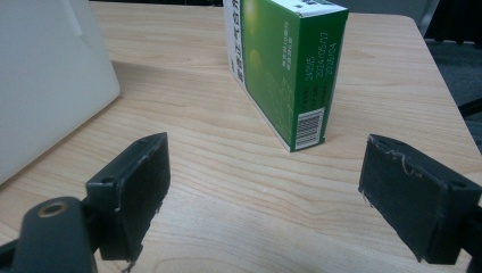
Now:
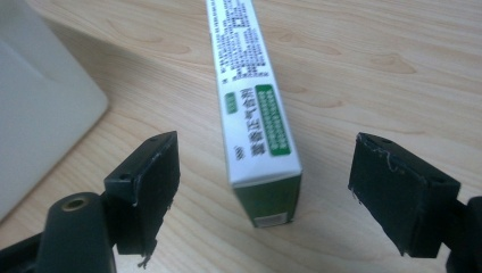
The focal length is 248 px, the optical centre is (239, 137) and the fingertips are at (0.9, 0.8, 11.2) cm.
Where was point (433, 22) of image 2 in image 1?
[372, 35]
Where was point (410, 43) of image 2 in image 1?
[363, 45]
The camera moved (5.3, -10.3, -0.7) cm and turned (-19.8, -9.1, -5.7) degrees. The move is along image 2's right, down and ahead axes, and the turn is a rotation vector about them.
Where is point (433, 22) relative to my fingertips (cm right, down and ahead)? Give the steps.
Same point in image 1: (372, 35)
Lens distortion: small
Without the rotation = (372, 35) rotated by (19.8, 9.1, 5.7) degrees = (492, -88)
Parallax in y = -88 − 22 = -110 px
Pixels from centre = -88 − 137 = -225 px
Depth = (focal length × move down − pixels from centre × move ahead) ÷ parallax = (248 × (-10.3) − (-225) × (-0.7)) ÷ (-110) = (-2554.4 − 157.5) ÷ (-110) = -2711.9 ÷ (-110) = 24.7 cm
Right of the camera ≈ 19.6 cm
Down from the camera ≈ -11.5 cm
Offset = (right, down, depth) − fingertips = (19.6, -11.5, 24.7) − (0.9, 0.8, 11.2) = (18.7, -12.3, 13.5) cm
Would the fingertips close on that exact spot? no
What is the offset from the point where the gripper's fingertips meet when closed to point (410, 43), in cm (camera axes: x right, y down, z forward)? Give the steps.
Same point in image 1: (363, 45)
Lens distortion: small
Without the rotation = (363, 45) rotated by (19.8, 9.1, 5.7) degrees = (472, -71)
Parallax in y = -71 − 43 = -114 px
Pixels from centre = -71 − 137 = -208 px
Depth = (focal length × move down − pixels from centre × move ahead) ÷ parallax = (248 × (-10.3) − (-208) × (-0.7)) ÷ (-114) = (-2554.4 − 145.6) ÷ (-114) = -2700 ÷ (-114) = 23.7 cm
Right of the camera ≈ 16.6 cm
Down from the camera ≈ -9.0 cm
Offset = (right, down, depth) − fingertips = (16.6, -9.0, 23.7) − (0.9, 0.8, 11.2) = (15.7, -9.8, 12.5) cm
Would the fingertips close on that exact spot? no
